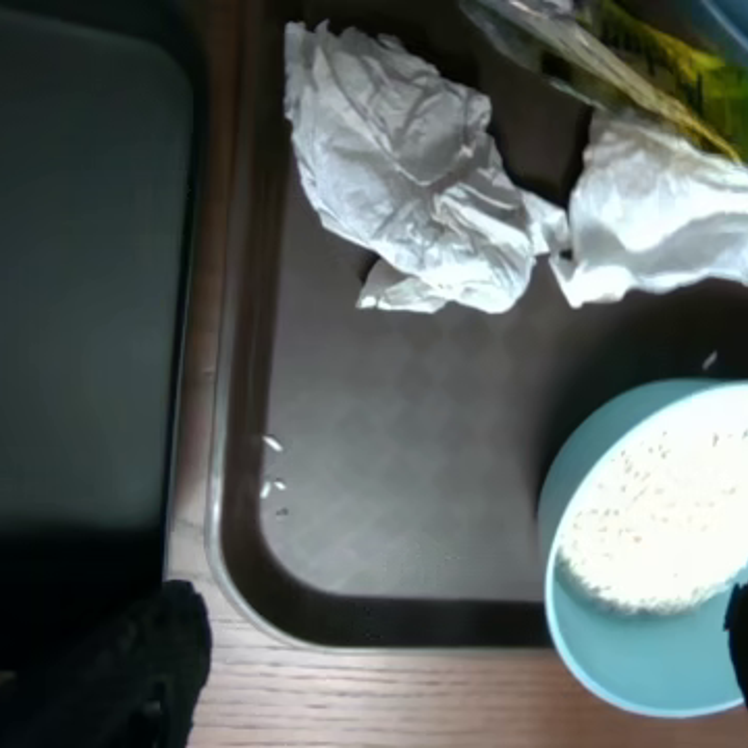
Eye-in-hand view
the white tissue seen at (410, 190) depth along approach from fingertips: 4.6 in.
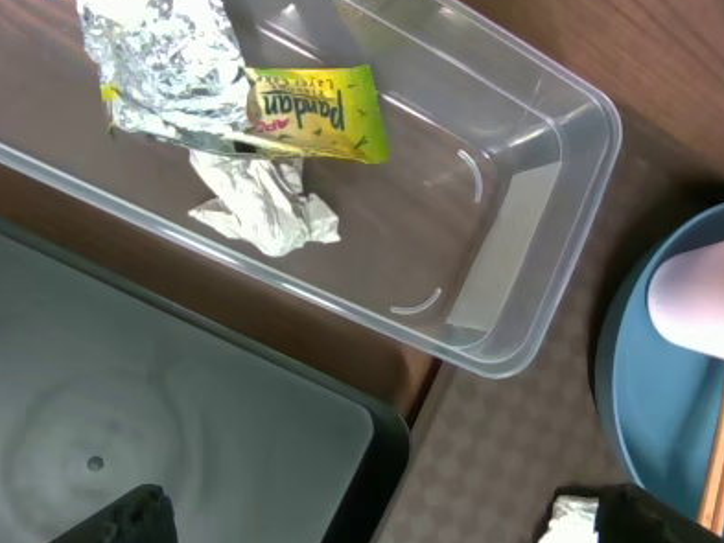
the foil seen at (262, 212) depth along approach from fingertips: 7.7 in.
